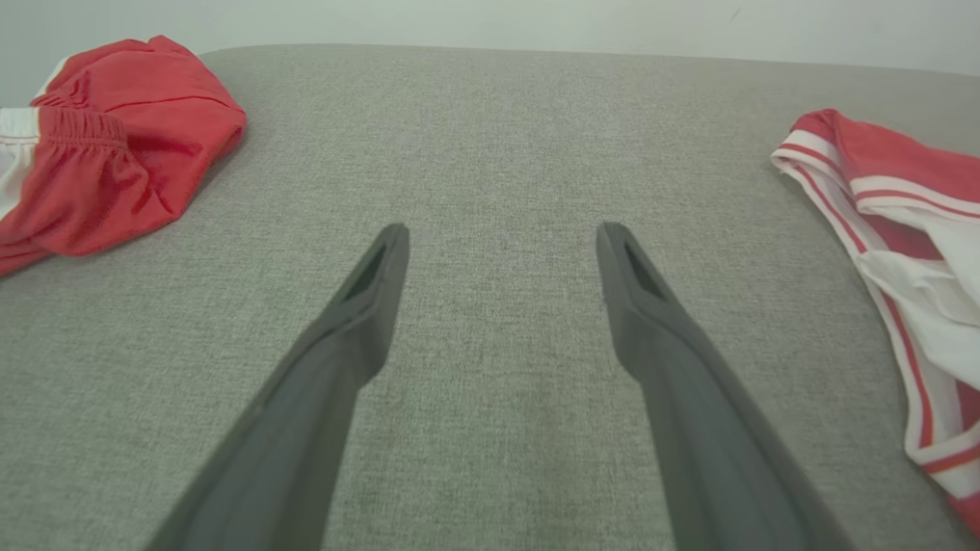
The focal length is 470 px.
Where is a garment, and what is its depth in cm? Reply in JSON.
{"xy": [69, 173], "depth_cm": 19.7}
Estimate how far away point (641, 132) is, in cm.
28.6
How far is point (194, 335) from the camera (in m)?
0.184
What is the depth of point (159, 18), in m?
0.591
